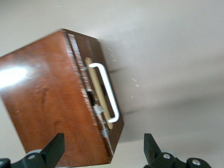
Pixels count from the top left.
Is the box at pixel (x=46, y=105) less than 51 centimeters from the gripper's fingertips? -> Yes.
